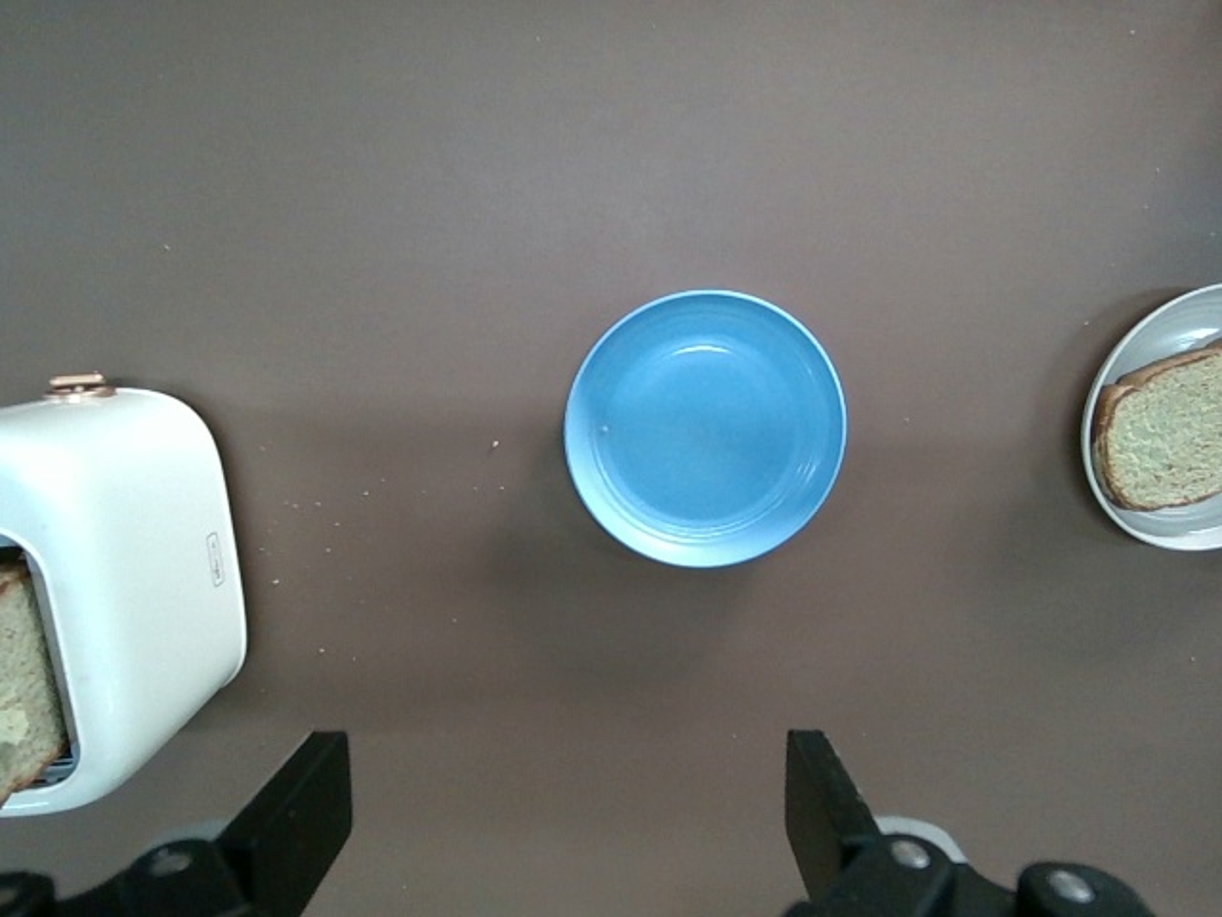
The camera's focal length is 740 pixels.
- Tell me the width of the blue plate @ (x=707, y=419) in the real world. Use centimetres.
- 19.6 centimetres
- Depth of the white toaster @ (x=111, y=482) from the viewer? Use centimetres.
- 40.8 centimetres
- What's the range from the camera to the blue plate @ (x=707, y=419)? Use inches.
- 21.0 inches
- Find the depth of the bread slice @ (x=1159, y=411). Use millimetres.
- 528 millimetres
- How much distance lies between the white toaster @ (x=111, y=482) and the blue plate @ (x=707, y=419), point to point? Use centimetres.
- 37.0 centimetres
